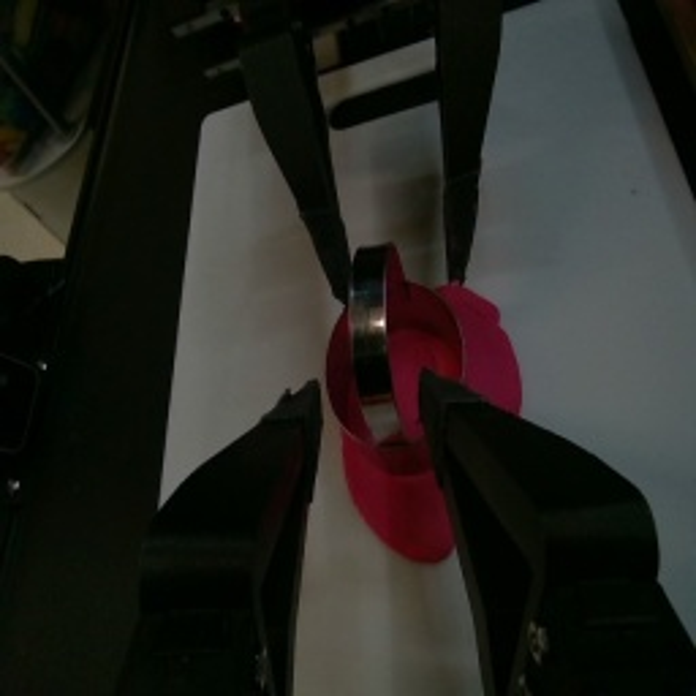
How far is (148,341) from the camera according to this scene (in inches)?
10.65

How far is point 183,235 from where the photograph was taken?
0.293 meters

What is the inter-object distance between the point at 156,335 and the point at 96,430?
55 millimetres

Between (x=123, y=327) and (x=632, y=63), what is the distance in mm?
333

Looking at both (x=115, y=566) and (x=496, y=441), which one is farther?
(x=115, y=566)

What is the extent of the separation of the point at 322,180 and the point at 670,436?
0.542 feet

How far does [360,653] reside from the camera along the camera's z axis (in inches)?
7.06

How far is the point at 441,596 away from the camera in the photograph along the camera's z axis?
17.8 centimetres

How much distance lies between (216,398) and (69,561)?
4.07 inches

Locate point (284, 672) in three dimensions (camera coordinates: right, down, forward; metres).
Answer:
(-0.015, 0.056, 0.098)

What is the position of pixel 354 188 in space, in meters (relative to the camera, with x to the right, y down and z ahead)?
(0.004, -0.074, 0.265)

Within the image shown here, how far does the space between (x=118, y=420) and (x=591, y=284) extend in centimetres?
26.9

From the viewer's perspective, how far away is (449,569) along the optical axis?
0.181m

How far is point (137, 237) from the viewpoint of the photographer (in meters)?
0.306

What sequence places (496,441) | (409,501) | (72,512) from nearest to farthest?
(496,441)
(409,501)
(72,512)

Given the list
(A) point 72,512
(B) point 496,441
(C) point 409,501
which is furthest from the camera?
(A) point 72,512

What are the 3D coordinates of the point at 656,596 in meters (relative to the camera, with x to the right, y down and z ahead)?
(0.051, 0.031, 0.070)

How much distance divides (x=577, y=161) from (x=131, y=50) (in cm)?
39.0

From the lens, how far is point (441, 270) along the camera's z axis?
23.1cm

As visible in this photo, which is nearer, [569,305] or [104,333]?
[569,305]

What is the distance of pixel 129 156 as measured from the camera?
34.2 cm

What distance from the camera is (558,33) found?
0.262m
